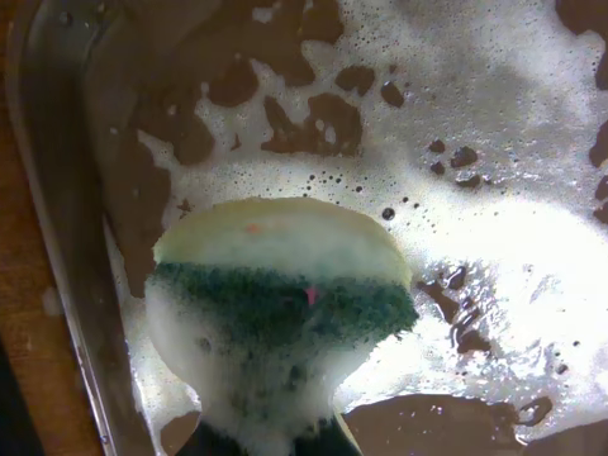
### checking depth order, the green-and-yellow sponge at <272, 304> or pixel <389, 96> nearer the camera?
The green-and-yellow sponge at <272, 304>.

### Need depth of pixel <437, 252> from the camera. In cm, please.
~14.8 centimeters.

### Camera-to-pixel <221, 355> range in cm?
~7.1 centimeters.

